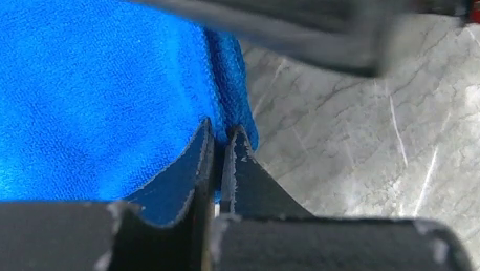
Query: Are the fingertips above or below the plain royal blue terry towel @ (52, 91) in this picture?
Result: below
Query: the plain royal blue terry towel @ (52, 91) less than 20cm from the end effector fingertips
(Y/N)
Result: Y
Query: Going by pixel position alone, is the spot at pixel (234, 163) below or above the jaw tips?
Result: below
